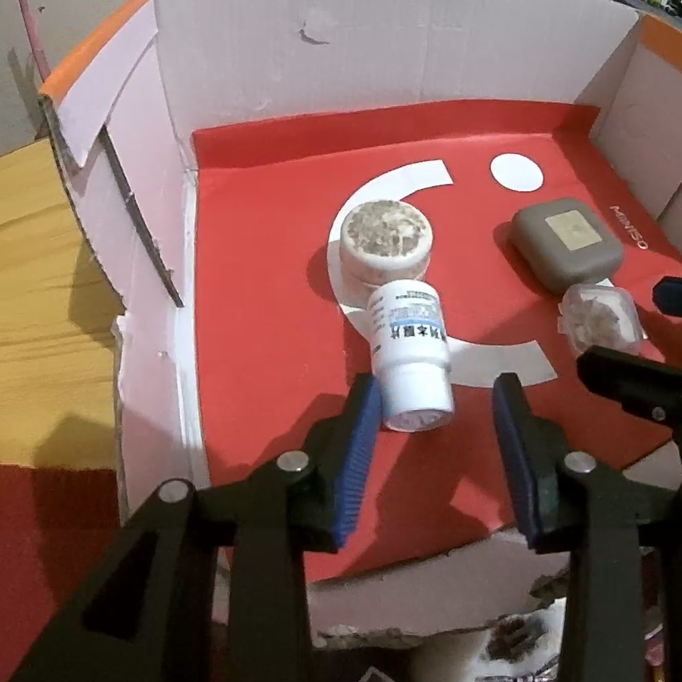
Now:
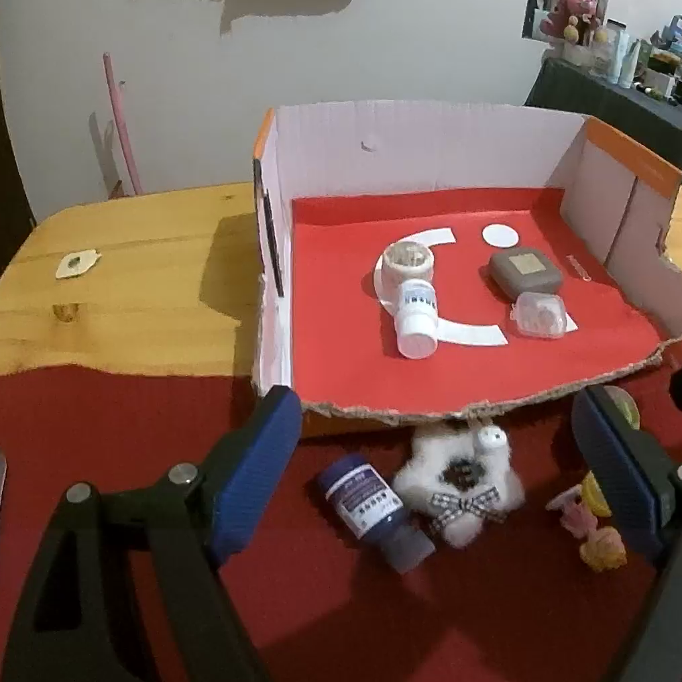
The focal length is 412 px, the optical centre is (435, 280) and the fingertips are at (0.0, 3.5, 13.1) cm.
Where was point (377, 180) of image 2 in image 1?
[328, 89]
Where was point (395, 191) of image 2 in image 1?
[356, 106]
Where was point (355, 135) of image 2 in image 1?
[290, 15]
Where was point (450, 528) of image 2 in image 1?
out of view
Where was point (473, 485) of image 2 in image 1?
[527, 653]
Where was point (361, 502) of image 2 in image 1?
out of view
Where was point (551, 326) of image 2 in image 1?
[615, 339]
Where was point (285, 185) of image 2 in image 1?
[177, 109]
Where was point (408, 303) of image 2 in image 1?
[398, 337]
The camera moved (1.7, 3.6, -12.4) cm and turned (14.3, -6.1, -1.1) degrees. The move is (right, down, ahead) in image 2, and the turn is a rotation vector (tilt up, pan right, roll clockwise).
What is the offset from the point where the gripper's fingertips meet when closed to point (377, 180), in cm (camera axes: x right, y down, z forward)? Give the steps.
Same point in image 1: (328, 89)
Lens distortion: too large to triangulate
Estimated depth ~ 33.8 cm
Right of the camera ~ -4.9 cm
Down from the camera ~ -8.5 cm
Offset = (right, down, depth) - fingertips = (-4.9, -8.5, 33.8) - (0.0, 3.5, 13.1) = (-4.9, -12.0, 20.7) cm
Between the fingers? no
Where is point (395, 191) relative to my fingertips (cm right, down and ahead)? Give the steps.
Same point in image 1: (356, 106)
Lens distortion: too large to triangulate
Estimated depth ~ 34.8 cm
Right of the camera ~ -3.5 cm
Down from the camera ~ -7.7 cm
Offset = (right, down, depth) - fingertips = (-3.5, -7.7, 34.8) - (0.0, 3.5, 13.1) = (-3.5, -11.2, 21.7) cm
Between the fingers? no
